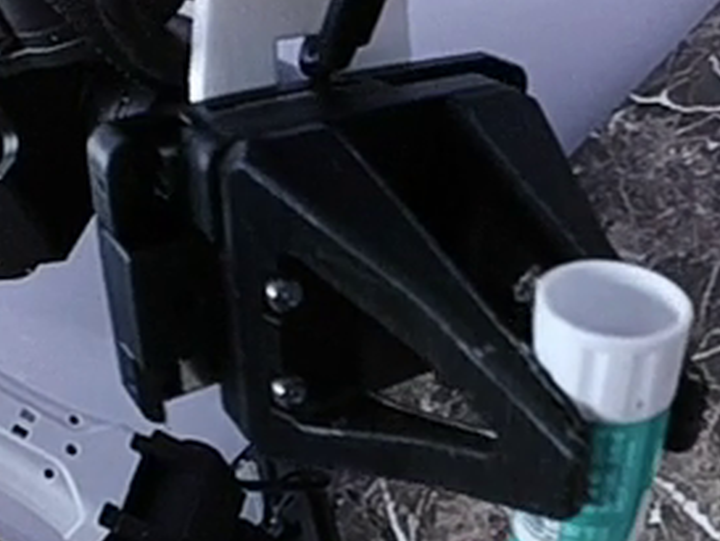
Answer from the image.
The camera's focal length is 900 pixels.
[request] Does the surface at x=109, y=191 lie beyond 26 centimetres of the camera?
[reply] no
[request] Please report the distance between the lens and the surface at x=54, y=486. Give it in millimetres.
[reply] That's 459 millimetres.
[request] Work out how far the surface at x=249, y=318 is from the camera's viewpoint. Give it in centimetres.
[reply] It's 16.6 centimetres away.
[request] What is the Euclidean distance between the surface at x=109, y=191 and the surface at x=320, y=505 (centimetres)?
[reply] I'd say 47.3 centimetres.
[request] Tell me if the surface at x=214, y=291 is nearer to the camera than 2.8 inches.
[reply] no
